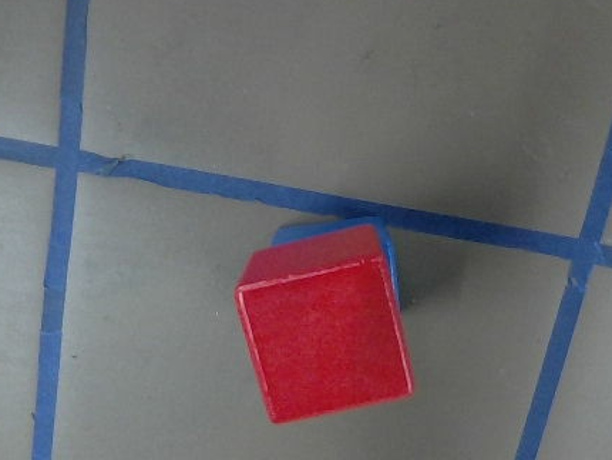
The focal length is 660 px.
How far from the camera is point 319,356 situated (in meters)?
0.211

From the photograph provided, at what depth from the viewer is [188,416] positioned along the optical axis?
32.0 centimetres

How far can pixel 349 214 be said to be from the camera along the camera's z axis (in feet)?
0.972

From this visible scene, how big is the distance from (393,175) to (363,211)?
2.0cm

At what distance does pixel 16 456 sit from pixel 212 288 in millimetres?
136

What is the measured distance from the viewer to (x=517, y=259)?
0.299m

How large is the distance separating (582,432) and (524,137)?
0.145 meters

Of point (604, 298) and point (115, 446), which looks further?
point (115, 446)

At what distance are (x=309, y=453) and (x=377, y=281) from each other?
15.2 cm

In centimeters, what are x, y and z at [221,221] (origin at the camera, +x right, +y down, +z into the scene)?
(-3.8, -0.4, 30.0)

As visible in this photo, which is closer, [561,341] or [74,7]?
[74,7]

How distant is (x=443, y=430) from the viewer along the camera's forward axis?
31.7 centimetres

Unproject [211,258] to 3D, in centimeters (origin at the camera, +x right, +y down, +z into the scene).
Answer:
(-4.3, 1.3, 30.3)

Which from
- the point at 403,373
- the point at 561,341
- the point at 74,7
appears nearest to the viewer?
the point at 403,373

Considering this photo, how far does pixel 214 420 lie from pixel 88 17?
19.2 centimetres

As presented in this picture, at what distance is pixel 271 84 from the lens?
0.940ft

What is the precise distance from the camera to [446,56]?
0.282 meters

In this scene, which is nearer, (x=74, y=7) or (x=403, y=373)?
(x=403, y=373)

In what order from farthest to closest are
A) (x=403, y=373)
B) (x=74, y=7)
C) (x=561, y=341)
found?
(x=561, y=341), (x=74, y=7), (x=403, y=373)

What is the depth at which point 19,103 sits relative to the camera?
291 mm

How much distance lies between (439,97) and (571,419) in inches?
6.52

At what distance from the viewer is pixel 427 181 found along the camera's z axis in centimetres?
29.3

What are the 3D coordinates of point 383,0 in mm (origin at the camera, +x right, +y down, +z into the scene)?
(32, -95, 278)
